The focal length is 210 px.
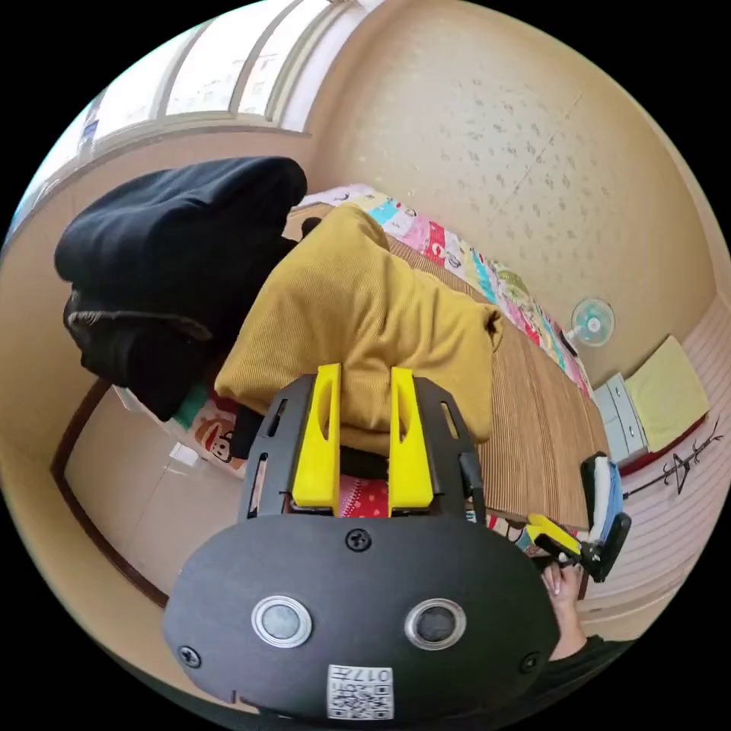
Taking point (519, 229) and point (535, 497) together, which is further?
point (519, 229)

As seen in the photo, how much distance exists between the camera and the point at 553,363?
96.2cm

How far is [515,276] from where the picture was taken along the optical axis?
125.9cm

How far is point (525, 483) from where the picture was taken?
42.0 centimetres

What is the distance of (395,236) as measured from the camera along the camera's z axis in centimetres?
86.4

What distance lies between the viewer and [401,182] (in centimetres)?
118.3

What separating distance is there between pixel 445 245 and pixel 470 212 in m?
0.519

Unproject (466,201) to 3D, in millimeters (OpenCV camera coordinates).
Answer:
(701, -1245, 1152)

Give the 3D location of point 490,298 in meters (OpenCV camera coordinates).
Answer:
(0.620, -0.390, 0.952)

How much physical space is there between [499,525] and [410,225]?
1.364m

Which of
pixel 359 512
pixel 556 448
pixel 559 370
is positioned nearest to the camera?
pixel 359 512

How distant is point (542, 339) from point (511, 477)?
1082mm

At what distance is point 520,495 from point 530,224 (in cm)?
176.9

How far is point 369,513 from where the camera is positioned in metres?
0.284

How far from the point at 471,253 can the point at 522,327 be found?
687 mm

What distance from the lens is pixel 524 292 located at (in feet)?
4.000

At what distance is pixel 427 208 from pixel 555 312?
1427 millimetres

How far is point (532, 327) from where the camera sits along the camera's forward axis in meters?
1.066

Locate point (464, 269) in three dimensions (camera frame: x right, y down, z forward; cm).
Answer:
(50.6, -55.2, 99.2)

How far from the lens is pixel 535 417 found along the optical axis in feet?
1.953

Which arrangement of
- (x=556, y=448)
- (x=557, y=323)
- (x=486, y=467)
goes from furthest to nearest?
(x=557, y=323) → (x=556, y=448) → (x=486, y=467)

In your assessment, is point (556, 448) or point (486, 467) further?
point (556, 448)

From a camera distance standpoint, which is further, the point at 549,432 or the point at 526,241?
the point at 526,241
